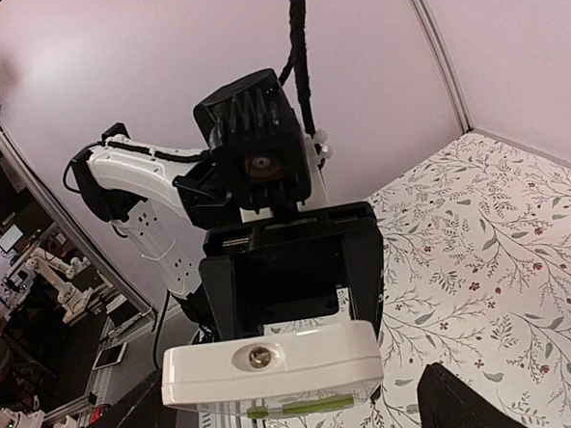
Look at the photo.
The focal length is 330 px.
The Euclidean distance from the round metallic stud at (263, 355) to the spot at (135, 32) measures 73.2 cm.
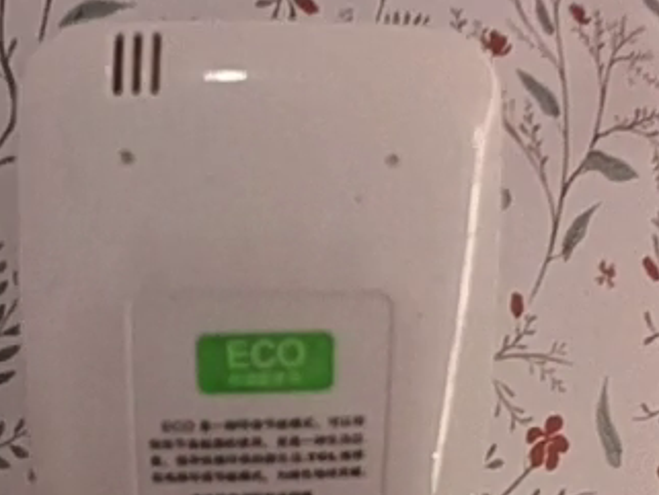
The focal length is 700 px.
The Euclidean distance from the spot at (571, 461) to the white sticker at (261, 420) measures 18.4 cm.
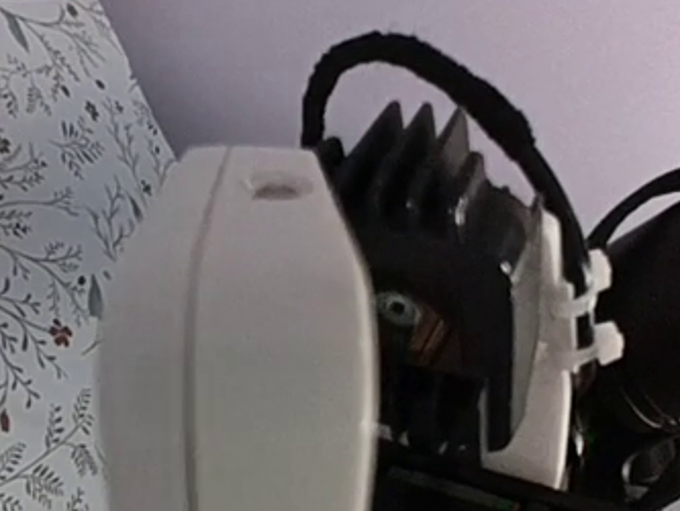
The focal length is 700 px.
The Euclidean distance from the spot at (11, 460) to the long white bar at (239, 456) measures 32.8 cm.
